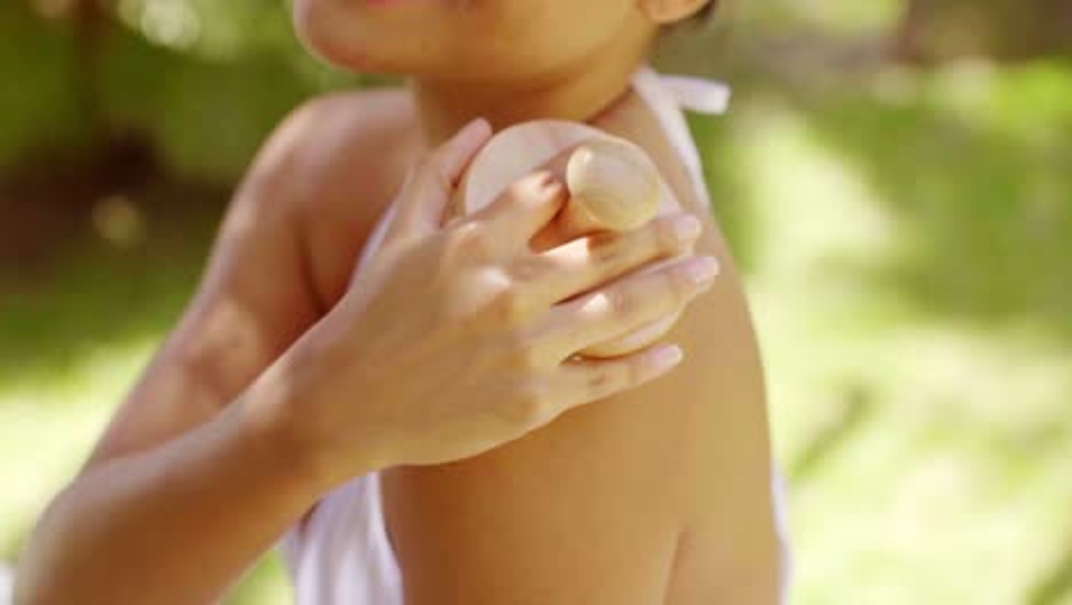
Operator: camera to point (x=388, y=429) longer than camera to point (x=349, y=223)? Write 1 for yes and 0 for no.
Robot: 0
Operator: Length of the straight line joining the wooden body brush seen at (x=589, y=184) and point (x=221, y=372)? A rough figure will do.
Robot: 32 cm.
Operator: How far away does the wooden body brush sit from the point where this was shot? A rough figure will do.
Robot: 88 cm.
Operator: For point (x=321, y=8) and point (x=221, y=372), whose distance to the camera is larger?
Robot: Point (x=221, y=372).
